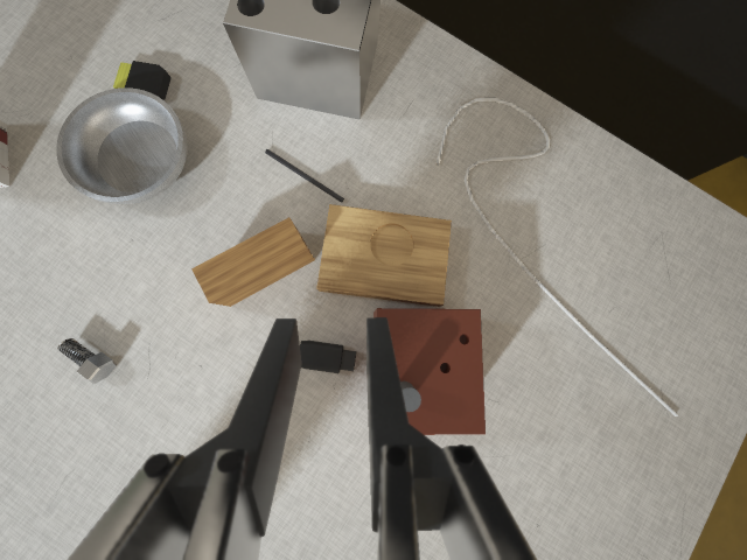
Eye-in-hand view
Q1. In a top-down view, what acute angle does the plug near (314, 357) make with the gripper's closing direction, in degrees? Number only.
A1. 9

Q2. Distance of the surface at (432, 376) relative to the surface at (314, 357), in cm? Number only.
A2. 9.5

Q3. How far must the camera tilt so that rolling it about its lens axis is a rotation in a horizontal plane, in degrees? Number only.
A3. 9

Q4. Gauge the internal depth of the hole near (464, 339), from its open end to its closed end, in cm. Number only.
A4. 0.6

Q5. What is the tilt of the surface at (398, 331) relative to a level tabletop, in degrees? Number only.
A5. 0

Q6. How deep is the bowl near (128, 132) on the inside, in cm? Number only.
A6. 2.0

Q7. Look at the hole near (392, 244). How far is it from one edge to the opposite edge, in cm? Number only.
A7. 3.5

